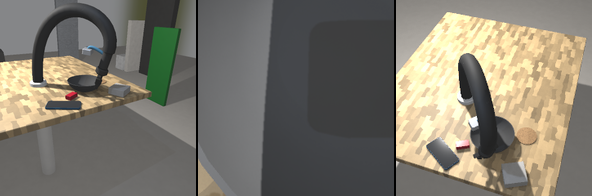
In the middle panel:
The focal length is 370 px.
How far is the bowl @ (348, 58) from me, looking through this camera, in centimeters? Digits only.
20.6
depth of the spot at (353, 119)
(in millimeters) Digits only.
204
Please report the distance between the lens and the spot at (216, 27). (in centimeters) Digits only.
17.4
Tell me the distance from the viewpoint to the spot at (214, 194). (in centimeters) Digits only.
19.1
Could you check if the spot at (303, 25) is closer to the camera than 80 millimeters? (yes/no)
No.
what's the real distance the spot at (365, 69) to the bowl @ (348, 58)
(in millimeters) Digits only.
11
